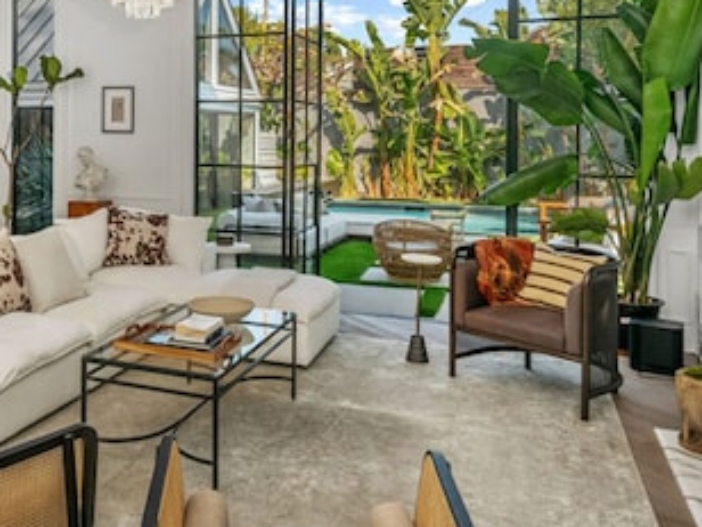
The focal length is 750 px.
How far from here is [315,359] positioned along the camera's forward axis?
488cm

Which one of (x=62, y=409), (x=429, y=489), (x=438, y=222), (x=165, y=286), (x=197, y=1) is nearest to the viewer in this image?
(x=429, y=489)

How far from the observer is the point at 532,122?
652cm

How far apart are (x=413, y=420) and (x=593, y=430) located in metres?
0.87

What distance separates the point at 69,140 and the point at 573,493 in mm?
5323

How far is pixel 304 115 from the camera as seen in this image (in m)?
6.37

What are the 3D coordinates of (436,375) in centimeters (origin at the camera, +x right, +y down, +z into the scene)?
(48, 66, 475)

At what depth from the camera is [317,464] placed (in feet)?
11.1

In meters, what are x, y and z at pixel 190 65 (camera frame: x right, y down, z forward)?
(-1.41, -1.75, 6.38)

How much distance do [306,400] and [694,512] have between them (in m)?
1.80

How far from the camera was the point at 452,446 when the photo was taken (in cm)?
371

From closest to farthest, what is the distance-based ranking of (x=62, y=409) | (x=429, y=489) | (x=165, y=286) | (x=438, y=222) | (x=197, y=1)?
(x=429, y=489), (x=62, y=409), (x=165, y=286), (x=197, y=1), (x=438, y=222)

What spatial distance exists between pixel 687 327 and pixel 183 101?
13.9 ft

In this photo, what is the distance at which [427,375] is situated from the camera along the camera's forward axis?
4.73 meters

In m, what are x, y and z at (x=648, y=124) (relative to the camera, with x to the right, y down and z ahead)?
(1.68, -0.82, 4.68)

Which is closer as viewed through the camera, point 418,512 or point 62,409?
point 418,512

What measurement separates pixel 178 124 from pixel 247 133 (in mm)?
654

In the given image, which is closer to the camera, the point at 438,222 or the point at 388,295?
the point at 388,295

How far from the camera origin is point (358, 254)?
30.7 ft

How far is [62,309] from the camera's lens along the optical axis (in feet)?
13.6

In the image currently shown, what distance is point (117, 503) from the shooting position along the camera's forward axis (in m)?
2.86

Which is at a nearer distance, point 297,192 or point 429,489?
point 429,489

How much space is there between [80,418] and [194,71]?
3717 mm
